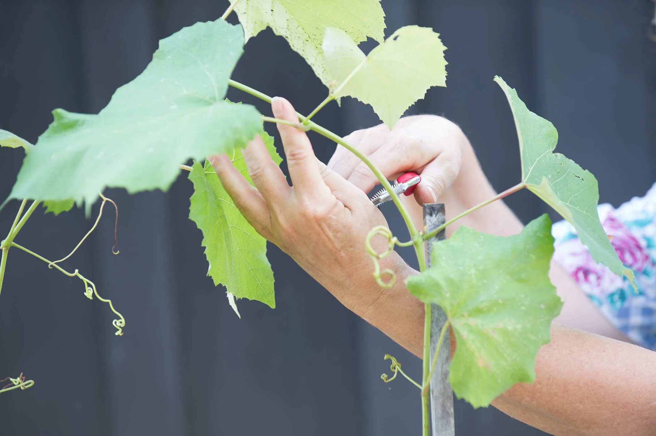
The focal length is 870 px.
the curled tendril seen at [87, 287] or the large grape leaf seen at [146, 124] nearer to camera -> large grape leaf
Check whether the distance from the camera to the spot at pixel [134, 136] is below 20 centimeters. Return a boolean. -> false
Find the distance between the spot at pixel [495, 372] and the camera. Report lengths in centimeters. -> 47.3
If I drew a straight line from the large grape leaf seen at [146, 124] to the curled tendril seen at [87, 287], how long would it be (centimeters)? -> 18.5
